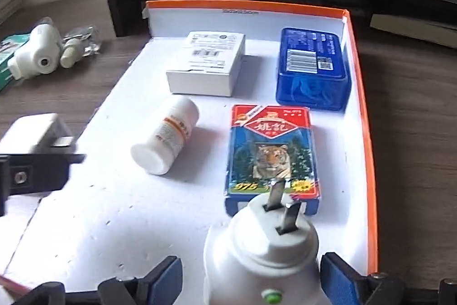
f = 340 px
Operator: Would a 0.11 m slot accommodate the white carton at x=205, y=68 widthwise?
A) Yes
B) No
Robot: A)
Operator: How far is the white pill bottle at x=178, y=115 from me, looking through this camera?
A) 0.238 m
B) 0.134 m
C) 0.075 m
Robot: A)
Operator: From the camera's point of view, is the white carton at x=205, y=68 or the orange-rimmed white box at x=117, y=219 farther away?
A) the orange-rimmed white box
B) the white carton
Robot: B)
